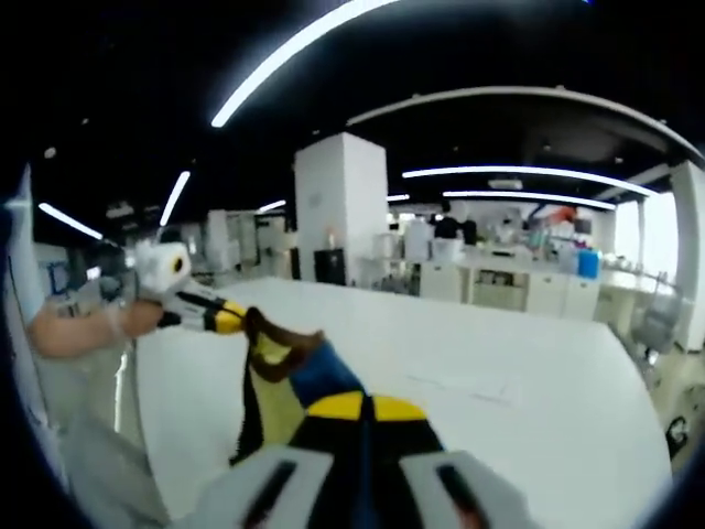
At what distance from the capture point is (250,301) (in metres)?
1.179

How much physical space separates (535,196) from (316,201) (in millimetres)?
5865

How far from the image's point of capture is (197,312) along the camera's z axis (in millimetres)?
258

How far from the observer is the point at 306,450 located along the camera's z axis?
63 mm

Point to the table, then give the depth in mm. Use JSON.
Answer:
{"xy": [529, 364], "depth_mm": 481}

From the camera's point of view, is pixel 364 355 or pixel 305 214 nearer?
pixel 364 355

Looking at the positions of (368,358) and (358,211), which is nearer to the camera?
(368,358)

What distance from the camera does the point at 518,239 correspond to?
15.817 feet

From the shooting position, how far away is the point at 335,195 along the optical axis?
2.829m

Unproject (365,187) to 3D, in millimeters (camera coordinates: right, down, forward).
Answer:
(47, -1345, 3026)

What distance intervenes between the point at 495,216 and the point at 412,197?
7.922ft

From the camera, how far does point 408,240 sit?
2540 millimetres

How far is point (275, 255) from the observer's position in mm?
5796

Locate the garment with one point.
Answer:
(295, 374)

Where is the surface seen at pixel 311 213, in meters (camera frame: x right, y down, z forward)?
(-0.712, -0.999, 3.088)

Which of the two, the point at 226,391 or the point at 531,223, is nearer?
the point at 226,391

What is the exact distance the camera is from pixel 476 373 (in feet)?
1.626

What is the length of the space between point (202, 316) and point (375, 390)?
1.247ft

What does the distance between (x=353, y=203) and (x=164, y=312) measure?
2858 mm
